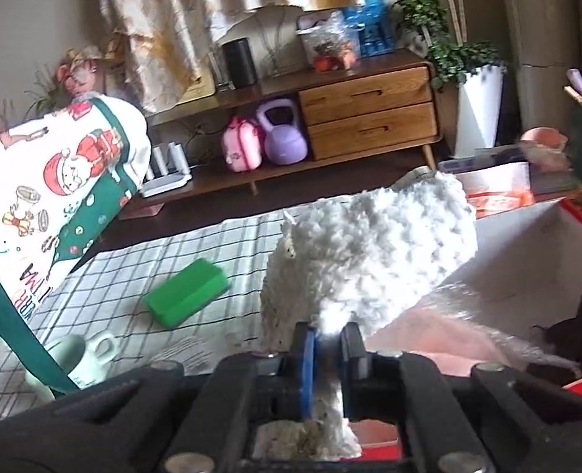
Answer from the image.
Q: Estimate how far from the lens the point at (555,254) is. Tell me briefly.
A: Depth: 41 cm.
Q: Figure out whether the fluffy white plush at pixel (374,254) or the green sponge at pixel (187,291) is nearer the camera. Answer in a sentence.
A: The fluffy white plush is closest.
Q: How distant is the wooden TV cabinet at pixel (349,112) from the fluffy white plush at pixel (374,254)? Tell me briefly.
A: Approximately 157 cm.
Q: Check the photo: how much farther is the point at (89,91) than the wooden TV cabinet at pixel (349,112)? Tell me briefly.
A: 27 cm, approximately.
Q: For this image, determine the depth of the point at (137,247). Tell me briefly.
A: Somewhere near 78 cm.
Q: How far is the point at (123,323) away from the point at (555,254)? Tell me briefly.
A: ~53 cm
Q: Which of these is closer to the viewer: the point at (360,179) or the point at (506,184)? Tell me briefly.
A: Going with the point at (506,184).
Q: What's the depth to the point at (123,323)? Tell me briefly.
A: Somewhere near 59 cm.
